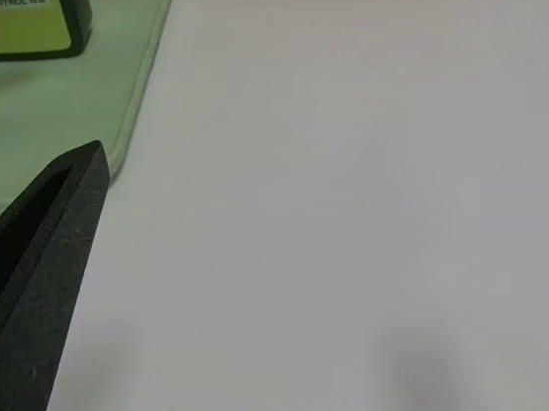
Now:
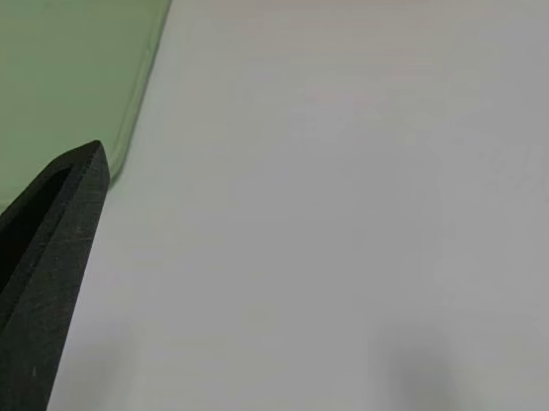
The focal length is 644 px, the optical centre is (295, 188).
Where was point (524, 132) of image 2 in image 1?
[523, 132]
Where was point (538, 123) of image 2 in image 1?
[536, 122]
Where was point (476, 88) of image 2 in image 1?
[475, 87]
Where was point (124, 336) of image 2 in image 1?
[124, 334]
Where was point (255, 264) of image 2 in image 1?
[254, 262]
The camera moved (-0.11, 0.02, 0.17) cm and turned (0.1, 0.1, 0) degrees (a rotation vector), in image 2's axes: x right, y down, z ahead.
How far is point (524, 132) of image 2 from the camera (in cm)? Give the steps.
Match in image 1: (523, 132)
Lens distortion: small
Without the rotation = (523, 132) rotated by (-0.1, -0.1, 0) degrees = (522, 133)
Shift in x = 522 - 524 = -2 px, too small to triangulate
Depth by eye ≈ 29.5 cm
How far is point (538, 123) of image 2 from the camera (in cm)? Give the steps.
Match in image 1: (536, 122)
Lens distortion: small
Without the rotation = (536, 122) rotated by (-0.1, -0.1, 0) degrees = (535, 123)
Shift in x = 535 - 538 = -3 px, too small to triangulate
Depth by eye ≈ 30.0 cm
